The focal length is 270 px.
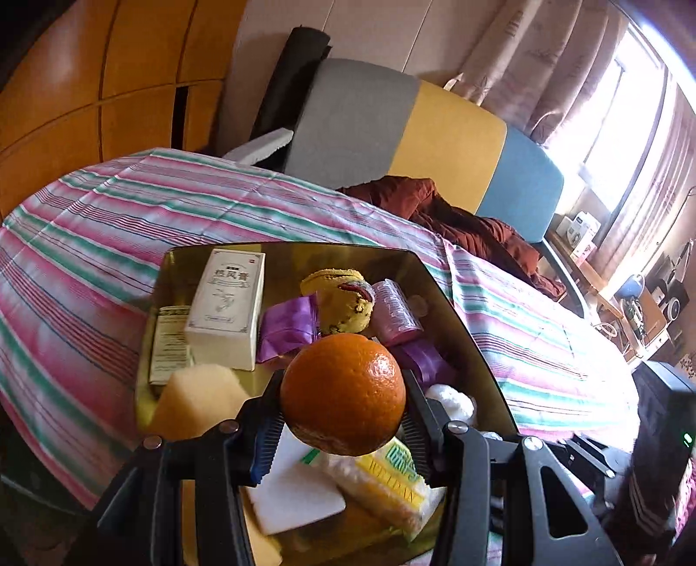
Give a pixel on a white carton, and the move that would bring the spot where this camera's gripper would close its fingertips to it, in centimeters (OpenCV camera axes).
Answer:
[226,314], offset (-8.5, -2.8, 5.4)

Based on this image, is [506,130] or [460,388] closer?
[460,388]

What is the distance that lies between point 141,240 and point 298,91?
0.907 m

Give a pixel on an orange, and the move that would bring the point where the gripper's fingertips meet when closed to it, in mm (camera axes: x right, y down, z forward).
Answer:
(348, 383), offset (2, -8, -43)

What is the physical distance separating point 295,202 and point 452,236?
1.146 feet

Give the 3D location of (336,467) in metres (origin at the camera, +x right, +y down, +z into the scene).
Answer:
(-0.004, 0.100, 0.145)

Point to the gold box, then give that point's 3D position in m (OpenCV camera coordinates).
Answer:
(451,329), at (0.112, 0.025, 0.258)

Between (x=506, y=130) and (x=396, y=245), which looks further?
(x=506, y=130)

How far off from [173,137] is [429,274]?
1.118m

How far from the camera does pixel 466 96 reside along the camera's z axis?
79.5 cm

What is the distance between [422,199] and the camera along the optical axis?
580mm

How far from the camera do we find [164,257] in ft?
0.661

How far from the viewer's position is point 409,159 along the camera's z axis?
2.763ft

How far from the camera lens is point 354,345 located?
0.099 metres

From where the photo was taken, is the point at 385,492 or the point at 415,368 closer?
the point at 385,492

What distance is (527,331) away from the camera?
37.9cm

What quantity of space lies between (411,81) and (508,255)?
2.341 ft

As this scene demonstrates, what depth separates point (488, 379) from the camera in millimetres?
214

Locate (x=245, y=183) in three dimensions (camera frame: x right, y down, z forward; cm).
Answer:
(-17.6, -22.0, 42.8)

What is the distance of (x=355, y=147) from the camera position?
0.846m

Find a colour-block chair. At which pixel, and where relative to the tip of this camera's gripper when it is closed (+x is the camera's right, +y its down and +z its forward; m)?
(435, 139), offset (0.336, -0.628, 0.659)
